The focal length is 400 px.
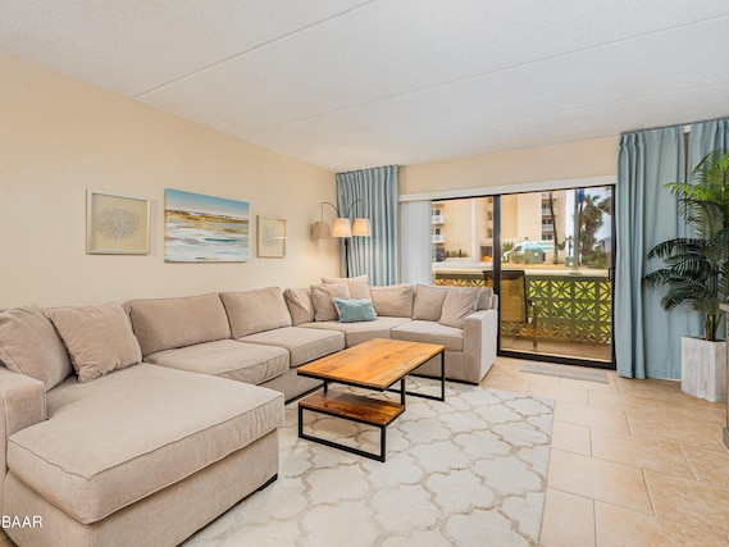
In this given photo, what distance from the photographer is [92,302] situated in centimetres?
270

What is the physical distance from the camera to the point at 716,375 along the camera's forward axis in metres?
3.23

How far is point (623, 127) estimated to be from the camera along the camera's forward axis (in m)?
3.72

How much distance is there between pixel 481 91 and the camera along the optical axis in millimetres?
2912

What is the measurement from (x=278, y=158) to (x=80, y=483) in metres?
3.80

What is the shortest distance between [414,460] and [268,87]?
261 cm

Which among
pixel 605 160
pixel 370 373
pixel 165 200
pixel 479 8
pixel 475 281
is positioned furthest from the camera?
pixel 475 281

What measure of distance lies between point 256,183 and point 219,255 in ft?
3.04

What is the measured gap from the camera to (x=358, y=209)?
5.31 m

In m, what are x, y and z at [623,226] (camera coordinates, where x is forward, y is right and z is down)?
(3.89, 2.47, -0.46)

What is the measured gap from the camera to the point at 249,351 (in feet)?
9.24

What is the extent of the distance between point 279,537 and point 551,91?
127 inches

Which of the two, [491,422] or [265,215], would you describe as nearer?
[491,422]

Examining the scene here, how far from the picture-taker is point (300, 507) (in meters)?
1.77

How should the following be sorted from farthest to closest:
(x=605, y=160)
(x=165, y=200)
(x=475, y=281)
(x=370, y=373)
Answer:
(x=475, y=281) > (x=605, y=160) > (x=165, y=200) > (x=370, y=373)

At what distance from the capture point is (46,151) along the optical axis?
2.44m

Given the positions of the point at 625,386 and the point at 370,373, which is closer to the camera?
the point at 370,373

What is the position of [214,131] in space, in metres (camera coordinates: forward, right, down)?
(3.63, -1.40, -1.33)

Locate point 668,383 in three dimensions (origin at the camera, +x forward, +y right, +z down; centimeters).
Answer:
(369, 274, 100)

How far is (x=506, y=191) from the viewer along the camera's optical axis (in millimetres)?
4499

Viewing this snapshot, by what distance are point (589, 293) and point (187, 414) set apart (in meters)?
4.28

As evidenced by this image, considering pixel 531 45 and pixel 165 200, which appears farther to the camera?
pixel 165 200

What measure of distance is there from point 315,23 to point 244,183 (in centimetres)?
219
